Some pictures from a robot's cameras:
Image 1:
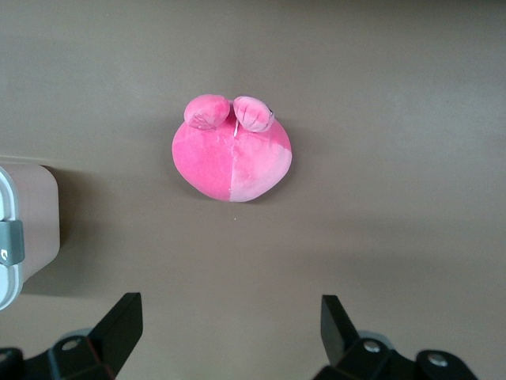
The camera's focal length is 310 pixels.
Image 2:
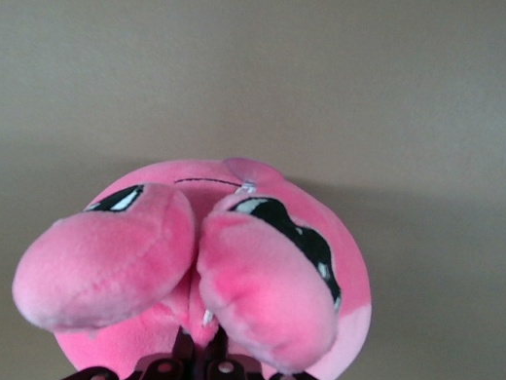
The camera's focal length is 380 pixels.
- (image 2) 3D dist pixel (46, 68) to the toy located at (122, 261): 221 millimeters
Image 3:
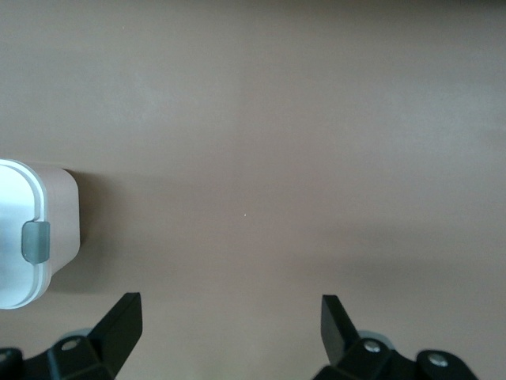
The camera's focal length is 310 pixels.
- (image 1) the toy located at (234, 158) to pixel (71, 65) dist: 363 millimeters
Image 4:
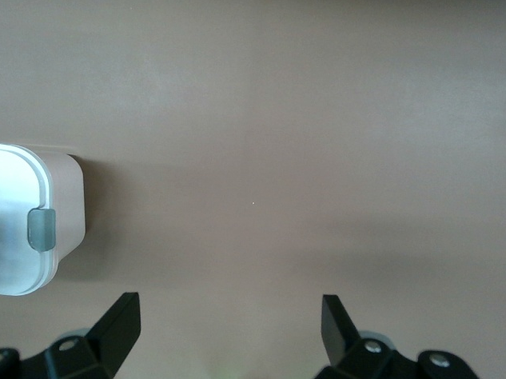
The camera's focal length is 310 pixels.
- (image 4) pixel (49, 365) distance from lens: 99 millimeters
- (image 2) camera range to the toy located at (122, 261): 102 millimeters
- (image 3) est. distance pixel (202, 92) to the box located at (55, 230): 354 millimeters
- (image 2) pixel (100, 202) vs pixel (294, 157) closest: Pixel (100, 202)
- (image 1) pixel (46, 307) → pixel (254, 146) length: 547 millimeters
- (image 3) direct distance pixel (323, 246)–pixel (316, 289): 92 millimeters
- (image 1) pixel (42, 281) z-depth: 602 millimeters
